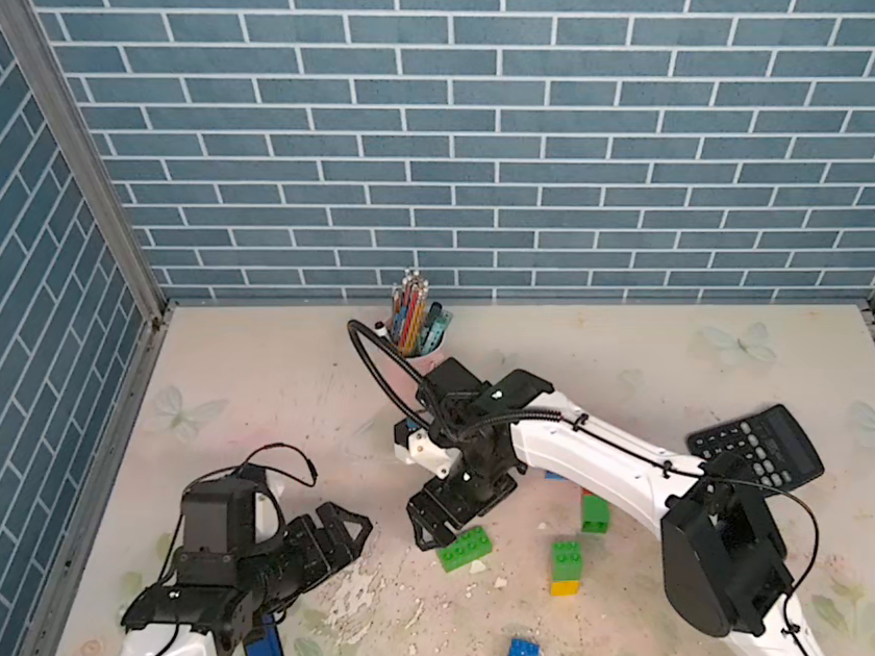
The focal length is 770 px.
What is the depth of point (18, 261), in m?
0.927
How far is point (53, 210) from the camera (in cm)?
100.2
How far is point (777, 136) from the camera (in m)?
1.038
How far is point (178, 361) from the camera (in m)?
1.160
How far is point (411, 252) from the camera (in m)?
1.199
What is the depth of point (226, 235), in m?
1.176
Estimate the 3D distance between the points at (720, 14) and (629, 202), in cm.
28.6
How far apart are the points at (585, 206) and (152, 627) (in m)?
0.803
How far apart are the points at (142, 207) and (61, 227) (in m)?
0.125
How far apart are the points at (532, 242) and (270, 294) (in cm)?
44.4
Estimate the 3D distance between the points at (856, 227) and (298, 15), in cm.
84.9
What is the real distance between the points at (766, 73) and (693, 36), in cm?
11.4
